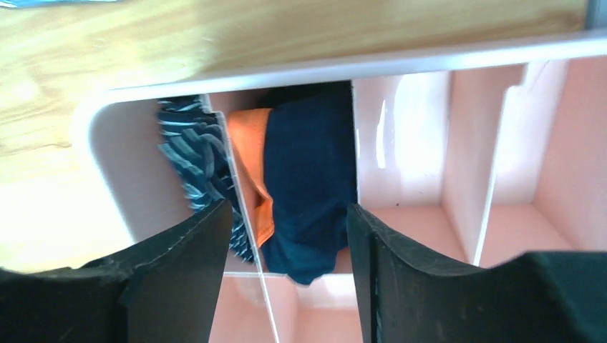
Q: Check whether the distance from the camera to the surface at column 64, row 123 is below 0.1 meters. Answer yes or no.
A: no
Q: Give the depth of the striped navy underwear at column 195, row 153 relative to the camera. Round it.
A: 0.16 meters
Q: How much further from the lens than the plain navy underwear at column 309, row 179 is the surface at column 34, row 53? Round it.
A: 0.06 meters
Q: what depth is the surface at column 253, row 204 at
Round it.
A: 0.17 meters
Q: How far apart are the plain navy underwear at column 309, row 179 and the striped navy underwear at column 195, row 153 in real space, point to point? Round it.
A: 0.06 meters
